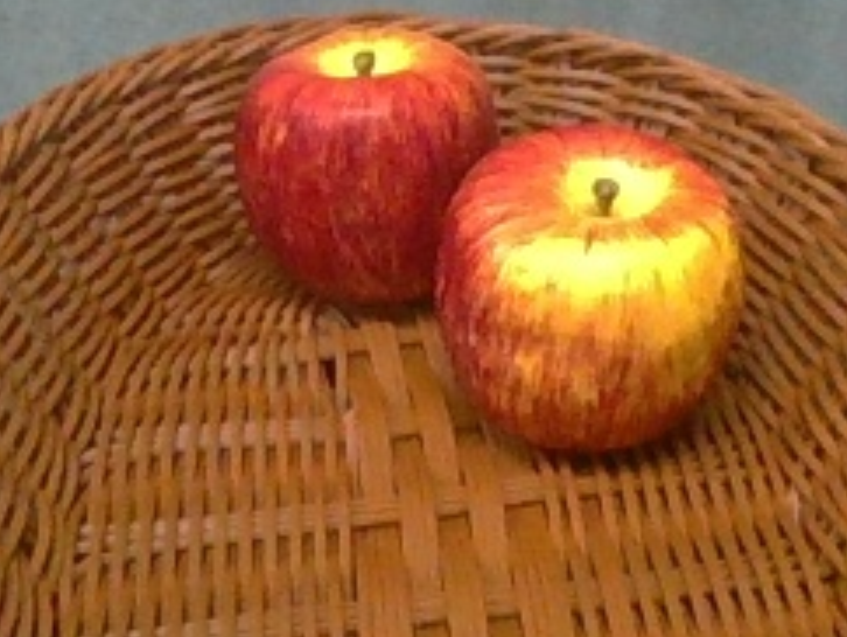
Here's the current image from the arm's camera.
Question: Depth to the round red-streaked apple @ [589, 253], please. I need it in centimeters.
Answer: 30.1 cm or so.

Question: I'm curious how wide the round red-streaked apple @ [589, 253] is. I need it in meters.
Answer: The round red-streaked apple @ [589, 253]: about 0.069 m.

